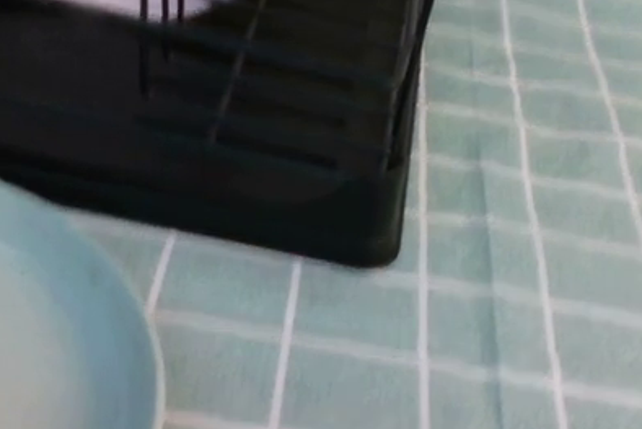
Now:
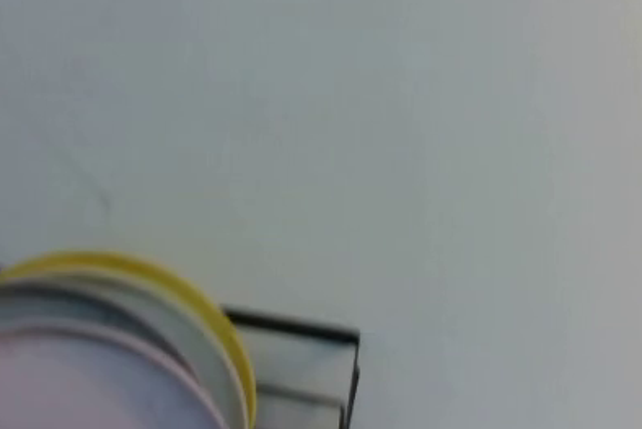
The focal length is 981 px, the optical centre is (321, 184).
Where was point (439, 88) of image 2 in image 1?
out of view
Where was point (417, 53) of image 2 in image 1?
out of view
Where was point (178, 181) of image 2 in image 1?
out of view
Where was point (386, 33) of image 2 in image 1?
out of view
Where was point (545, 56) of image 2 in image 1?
out of view
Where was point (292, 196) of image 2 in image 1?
out of view
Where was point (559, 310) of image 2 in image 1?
out of view
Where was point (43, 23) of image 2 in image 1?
out of view
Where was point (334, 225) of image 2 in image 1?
out of view
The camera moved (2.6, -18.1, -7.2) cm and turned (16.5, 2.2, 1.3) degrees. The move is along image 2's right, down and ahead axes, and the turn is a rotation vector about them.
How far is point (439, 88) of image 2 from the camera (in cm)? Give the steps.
In image 1: out of view, so can't triangulate
Estimated depth ~ 52.3 cm
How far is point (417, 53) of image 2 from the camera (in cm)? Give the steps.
In image 1: out of view, so can't triangulate
Estimated depth ~ 51.5 cm
